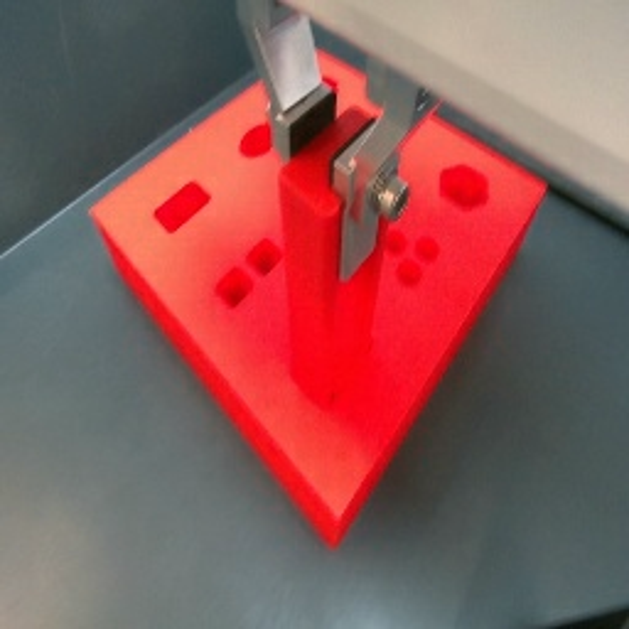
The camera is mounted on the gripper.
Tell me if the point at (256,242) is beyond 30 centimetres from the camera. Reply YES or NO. NO.
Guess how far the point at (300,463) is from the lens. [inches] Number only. 7.0
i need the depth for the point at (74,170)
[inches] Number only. 13.3
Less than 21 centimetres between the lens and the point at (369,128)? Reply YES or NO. YES.
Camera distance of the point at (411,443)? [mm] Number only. 233
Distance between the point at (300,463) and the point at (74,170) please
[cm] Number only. 29.7
